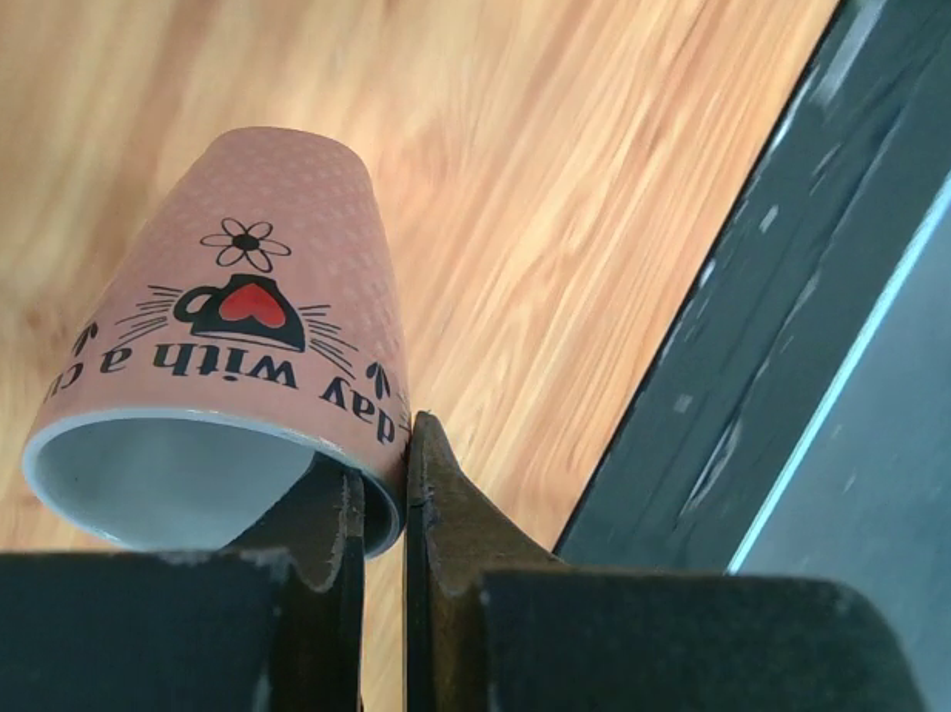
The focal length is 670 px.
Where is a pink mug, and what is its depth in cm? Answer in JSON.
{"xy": [230, 376], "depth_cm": 10.5}
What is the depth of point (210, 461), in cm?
16.0
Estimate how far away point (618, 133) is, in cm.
31.1
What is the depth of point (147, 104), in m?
0.252
